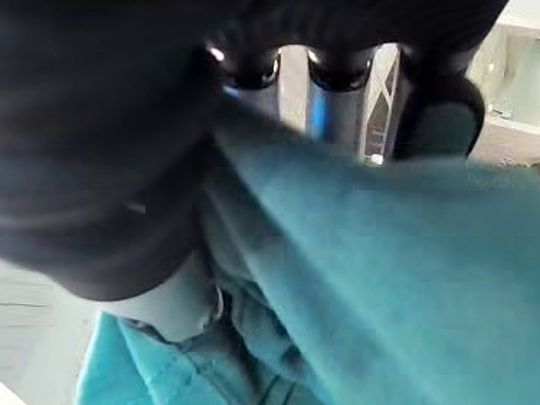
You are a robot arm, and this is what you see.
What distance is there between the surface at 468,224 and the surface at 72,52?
6.1 cm
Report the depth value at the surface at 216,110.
7.2 cm
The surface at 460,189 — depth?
7.5 cm
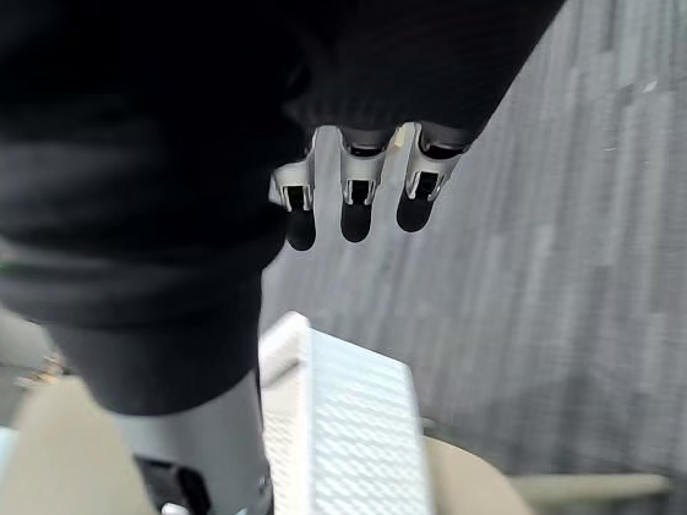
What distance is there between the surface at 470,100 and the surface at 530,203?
85.4 cm
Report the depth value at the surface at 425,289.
101.2 cm
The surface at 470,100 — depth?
7.4 cm
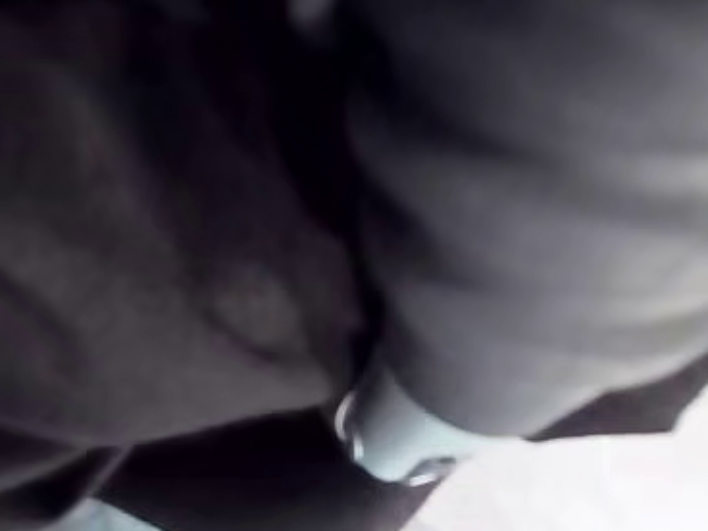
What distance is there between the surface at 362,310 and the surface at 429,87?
3.7 cm
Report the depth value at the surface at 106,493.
13.7 cm
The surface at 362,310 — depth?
9.2 cm
